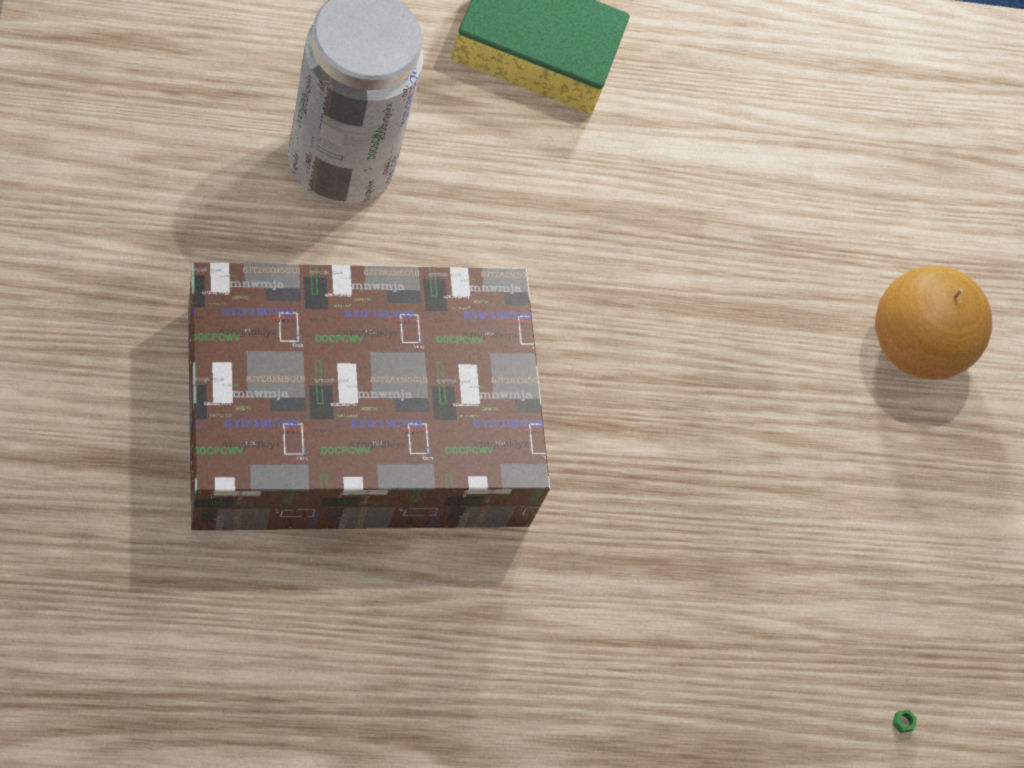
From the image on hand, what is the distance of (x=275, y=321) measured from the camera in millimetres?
1128

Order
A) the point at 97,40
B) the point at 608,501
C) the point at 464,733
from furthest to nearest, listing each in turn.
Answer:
the point at 97,40 → the point at 608,501 → the point at 464,733

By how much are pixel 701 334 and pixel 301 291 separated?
0.952 feet

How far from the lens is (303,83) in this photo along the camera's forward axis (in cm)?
116.4

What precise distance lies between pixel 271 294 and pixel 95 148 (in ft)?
0.633

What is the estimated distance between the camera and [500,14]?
4.277 feet

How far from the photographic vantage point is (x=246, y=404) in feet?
3.608

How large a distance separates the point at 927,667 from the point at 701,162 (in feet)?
1.302

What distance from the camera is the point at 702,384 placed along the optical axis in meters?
1.244

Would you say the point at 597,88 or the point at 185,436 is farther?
the point at 597,88

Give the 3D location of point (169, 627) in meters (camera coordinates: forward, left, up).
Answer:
(1.095, 0.206, -0.146)

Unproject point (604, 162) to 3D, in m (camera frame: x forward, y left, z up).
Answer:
(1.310, -0.067, 0.159)

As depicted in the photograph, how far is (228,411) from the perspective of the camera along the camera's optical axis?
109.5 cm

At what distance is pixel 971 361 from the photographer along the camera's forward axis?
1241 millimetres

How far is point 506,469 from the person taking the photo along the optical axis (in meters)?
1.115

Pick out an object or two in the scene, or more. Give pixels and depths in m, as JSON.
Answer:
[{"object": "box", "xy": [363, 398], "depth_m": 1.117}, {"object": "jar", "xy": [354, 98], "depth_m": 1.136}]

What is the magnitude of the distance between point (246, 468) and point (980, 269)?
1.891 feet

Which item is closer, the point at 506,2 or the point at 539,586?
the point at 539,586
